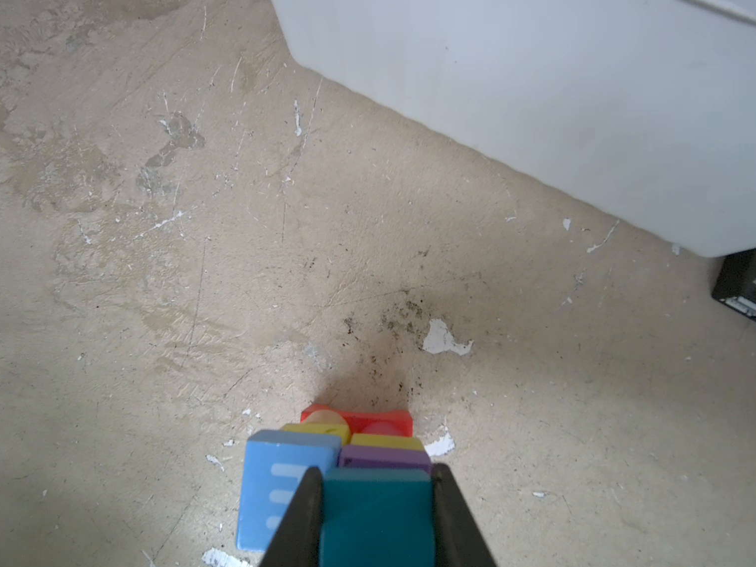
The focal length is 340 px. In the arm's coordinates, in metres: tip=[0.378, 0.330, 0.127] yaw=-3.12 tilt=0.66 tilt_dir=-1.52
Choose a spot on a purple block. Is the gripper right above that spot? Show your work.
Purple block: at (379, 457)
Going straight down, the gripper lands at: (367, 488)
Error right in the image ≈ 0.004 m
Error up in the image ≈ 0.004 m
Image right, in the arm's axes = (cos(yaw), sin(yaw)) = (cos(-3.12), sin(-3.12)) = (-1.000, -0.022)
Image up, in the arm's axes = (-sin(yaw), cos(yaw)) = (0.022, -1.000)
Move = error right × image right + error up × image up = 0.004 × (-1.000, -0.022) + 0.004 × (0.022, -1.000) = (-0.004, -0.004) m
Target = tip + move = (0.378, 0.330) + (-0.004, -0.004) = (0.374, 0.326) m
Distance to move = √((-0.004)² + (-0.004)²) = 0.006 m
Lined up (within 0.02 m)? 0.006 < 0.02, so yes
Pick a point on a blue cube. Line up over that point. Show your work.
Blue cube: at (280, 453)
Going straight down, the gripper lands at: (367, 488)
Error right in the image ≈ -0.027 m
Error up in the image ≈ 0.007 m
Image right, in the arm's axes = (cos(yaw), sin(yaw)) = (cos(-3.12), sin(-3.12)) = (-1.000, -0.022)
Image up, in the arm's axes = (-sin(yaw), cos(yaw)) = (0.022, -1.000)
Move = error right × image right + error up × image up = -0.027 × (-1.000, -0.022) + 0.007 × (0.022, -1.000) = (0.027, -0.006) m
Target = tip + move = (0.378, 0.330) + (0.027, -0.006) = (0.405, 0.324) m
Distance to move = √(0.027² + (-0.006)²) = 0.028 m
Lined up before moving (within 0.02 m)? 0.028 ≥ 0.02, so no
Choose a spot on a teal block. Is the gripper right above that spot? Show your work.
Teal block: at (377, 542)
Going straight down, the gripper lands at: (367, 488)
Error right in the image ≈ 0.003 m
Error up in the image ≈ -0.007 m
Image right, in the arm's axes = (cos(yaw), sin(yaw)) = (cos(-3.12), sin(-3.12)) = (-1.000, -0.022)
Image up, in the arm's axes = (-sin(yaw), cos(yaw)) = (0.022, -1.000)
Move = error right × image right + error up × image up = 0.003 × (-1.000, -0.022) + (-0.007) × (0.022, -1.000) = (-0.003, 0.007) m
Target = tip + move = (0.378, 0.330) + (-0.003, 0.007) = (0.375, 0.337) m
Distance to move = √((-0.003)² + 0.007²) = 0.008 m
Lined up (within 0.02 m)? 0.008 < 0.02, so yes
